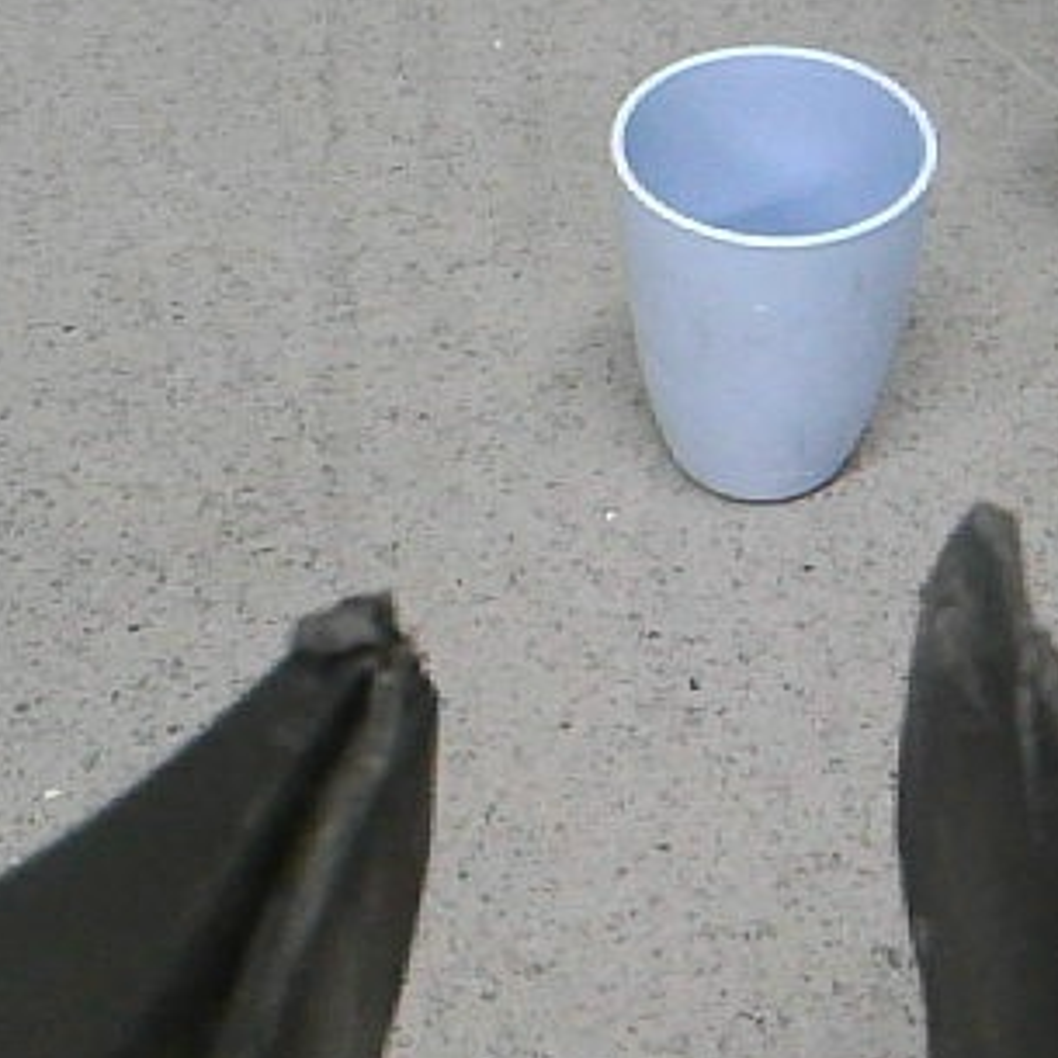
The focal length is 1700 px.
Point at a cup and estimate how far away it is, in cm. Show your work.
Pixel: (775, 168)
Edge pixels: (773, 46), (773, 497)
Size in pixels = 497 − 46 = 451 px
True size ≈ 11.9 cm
Depth = focal length × true size ÷ size in pixels = 1700 × 11.9 ÷ 451 = 44.9 cm
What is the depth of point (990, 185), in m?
0.57
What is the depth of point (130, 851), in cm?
8.3
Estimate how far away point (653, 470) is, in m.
0.47
